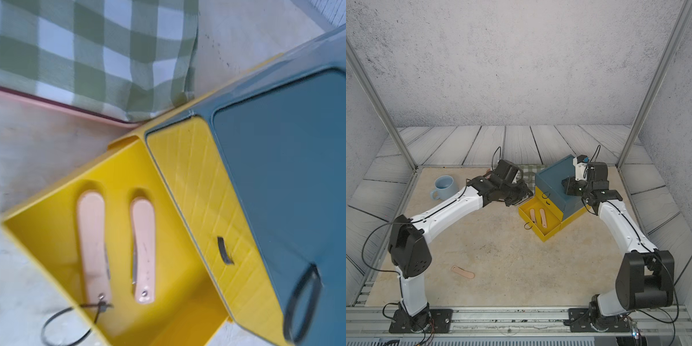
### What distance separates the spot at (173, 316) from the camera?
approximately 0.299 meters

### Estimate the distance from the camera to the spot at (255, 139).
approximately 0.126 meters

### Which is more close to camera, the spot at (115, 334) or the spot at (310, 311)?
the spot at (310, 311)

### Which lies at the greater depth: the spot at (320, 83) or the spot at (117, 67)?
the spot at (117, 67)

### Please report the distance between the lens and the green checkered cloth at pixel (18, 13).
approximately 0.232 meters

### Depth of the spot at (113, 60) from the viewer?
approximately 0.266 meters

